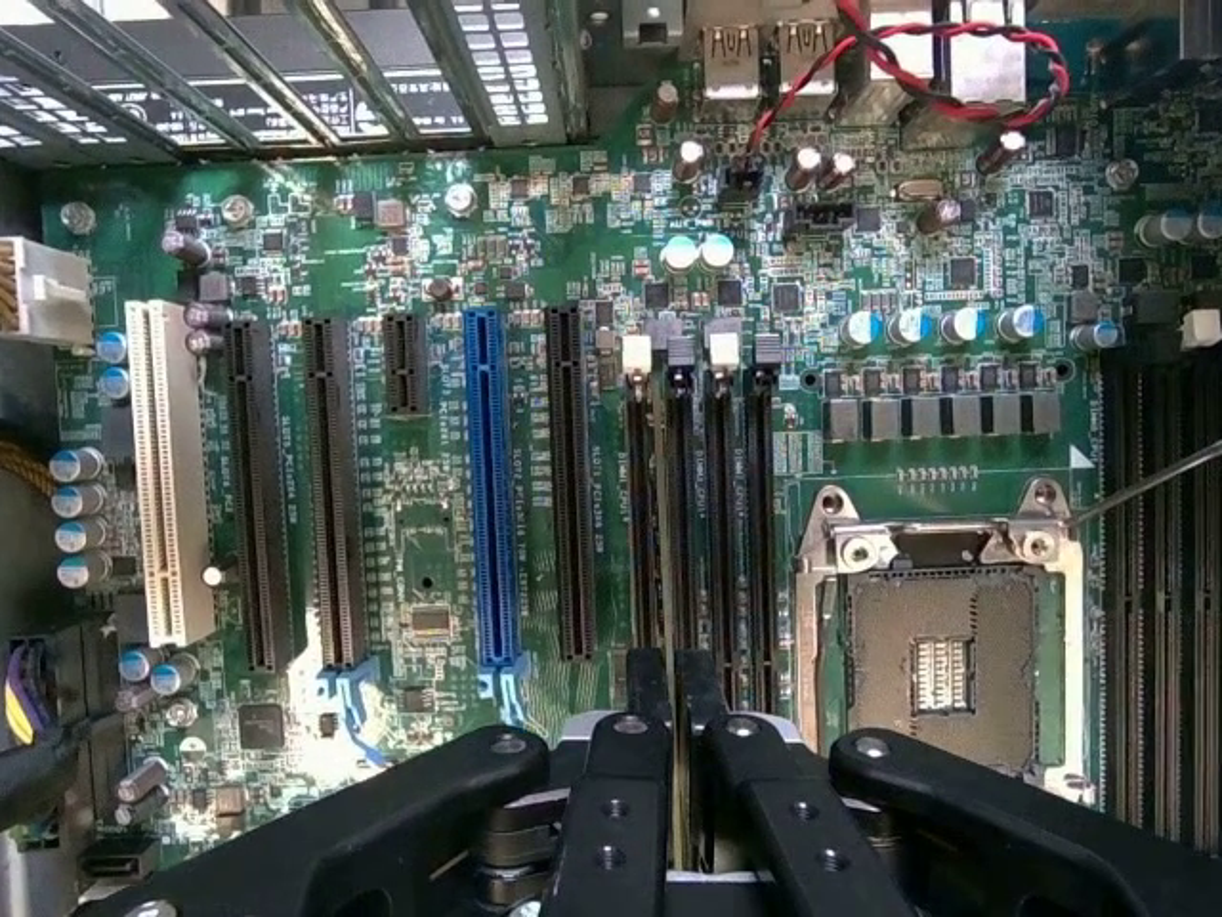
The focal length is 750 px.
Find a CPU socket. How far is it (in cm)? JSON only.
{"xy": [944, 658], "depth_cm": 19.8}
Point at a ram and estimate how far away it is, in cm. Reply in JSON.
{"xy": [667, 554], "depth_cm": 19.6}
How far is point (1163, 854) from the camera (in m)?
0.078
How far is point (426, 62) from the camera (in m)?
0.195
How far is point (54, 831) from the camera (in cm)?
17.8
